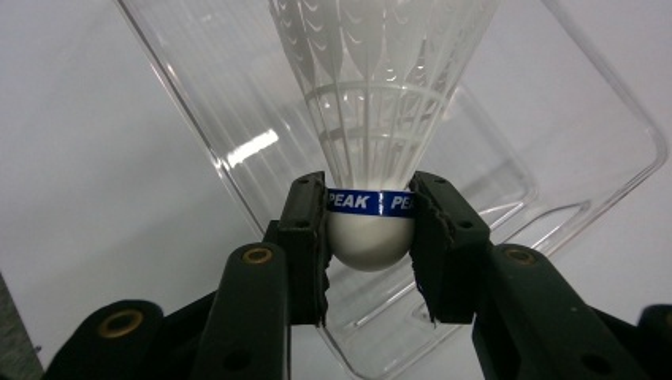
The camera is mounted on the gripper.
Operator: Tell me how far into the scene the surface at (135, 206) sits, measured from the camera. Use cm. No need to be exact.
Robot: It's about 18 cm away.
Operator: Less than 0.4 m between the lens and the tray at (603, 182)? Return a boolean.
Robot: true
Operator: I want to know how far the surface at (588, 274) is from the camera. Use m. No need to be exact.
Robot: Close to 0.21 m.
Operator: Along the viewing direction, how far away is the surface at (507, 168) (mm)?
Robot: Estimated at 215 mm.
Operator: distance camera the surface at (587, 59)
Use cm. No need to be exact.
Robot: Roughly 24 cm.
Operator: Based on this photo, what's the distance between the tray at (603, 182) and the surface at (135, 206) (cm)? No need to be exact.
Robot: Around 28 cm, point to point.
